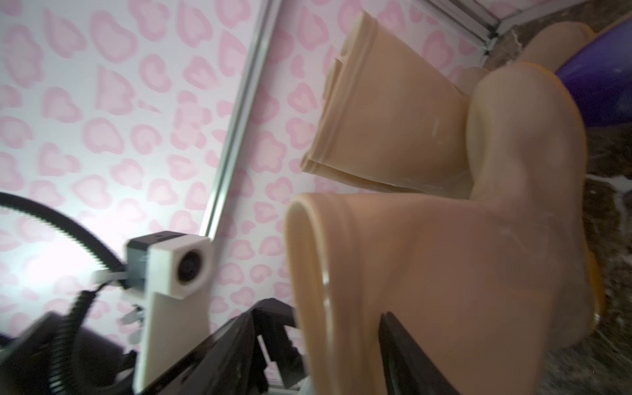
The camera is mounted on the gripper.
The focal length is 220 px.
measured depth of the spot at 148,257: 129 mm
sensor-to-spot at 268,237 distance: 554 mm
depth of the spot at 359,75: 221 mm
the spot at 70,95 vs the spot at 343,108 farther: the spot at 70,95
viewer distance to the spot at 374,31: 214 mm
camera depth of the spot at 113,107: 420 mm
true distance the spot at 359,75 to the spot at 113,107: 473 mm
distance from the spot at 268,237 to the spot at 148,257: 430 mm
